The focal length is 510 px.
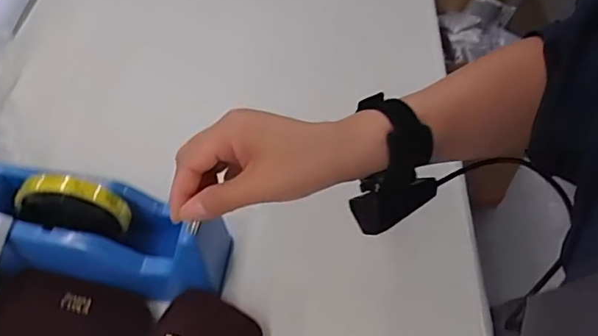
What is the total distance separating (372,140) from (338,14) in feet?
1.632

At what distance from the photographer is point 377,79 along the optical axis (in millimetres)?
845

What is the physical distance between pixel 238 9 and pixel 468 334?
0.570 metres

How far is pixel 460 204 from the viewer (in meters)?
0.470

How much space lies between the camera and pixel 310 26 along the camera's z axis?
0.804 m

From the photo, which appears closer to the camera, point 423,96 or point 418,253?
point 423,96

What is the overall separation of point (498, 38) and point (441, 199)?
934 mm

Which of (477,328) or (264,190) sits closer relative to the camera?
(264,190)

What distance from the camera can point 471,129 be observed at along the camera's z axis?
38.9 centimetres

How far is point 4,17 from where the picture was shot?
0.645 meters

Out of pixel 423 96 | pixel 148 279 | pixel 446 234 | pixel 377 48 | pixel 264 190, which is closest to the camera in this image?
pixel 264 190

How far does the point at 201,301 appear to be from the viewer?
0.432 meters

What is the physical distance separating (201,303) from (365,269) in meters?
0.152

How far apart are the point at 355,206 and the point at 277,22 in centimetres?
48.4

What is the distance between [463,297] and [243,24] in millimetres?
535

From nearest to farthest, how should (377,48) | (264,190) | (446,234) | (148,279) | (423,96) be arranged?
1. (264,190)
2. (423,96)
3. (148,279)
4. (446,234)
5. (377,48)

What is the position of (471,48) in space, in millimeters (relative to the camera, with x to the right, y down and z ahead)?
(450, -310, 1292)

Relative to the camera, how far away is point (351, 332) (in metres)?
0.470

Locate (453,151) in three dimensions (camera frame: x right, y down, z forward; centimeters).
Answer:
(12.6, -1.3, 40.7)

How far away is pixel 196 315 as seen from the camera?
0.428m

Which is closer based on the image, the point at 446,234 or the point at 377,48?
the point at 446,234

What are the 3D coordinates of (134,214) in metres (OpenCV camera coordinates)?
(-0.139, 0.039, 0.449)

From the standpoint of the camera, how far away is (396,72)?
835 millimetres
